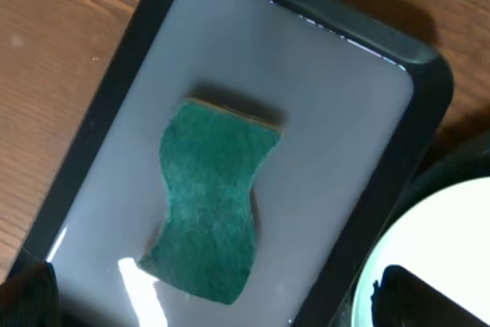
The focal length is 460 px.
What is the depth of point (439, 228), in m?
0.291
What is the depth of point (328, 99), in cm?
30.1
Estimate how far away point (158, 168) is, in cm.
30.9
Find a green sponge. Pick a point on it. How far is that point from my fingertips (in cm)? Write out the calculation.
Where the fingertips would meet: at (212, 288), depth ~ 9.5 cm
Green sponge: at (218, 143), depth ~ 27.6 cm
Ahead = object depth - fingertip depth = 27.6 - 9.5 = 18.1 cm
Right of the fingertips ~ 0.2 cm
Down from the fingertips ~ -2.4 cm
Straight-line distance = sqrt(ahead**2 + right**2 + down**2) = sqrt(18.1**2 + 0.2**2 + (-2.4)**2) = 18.3 cm
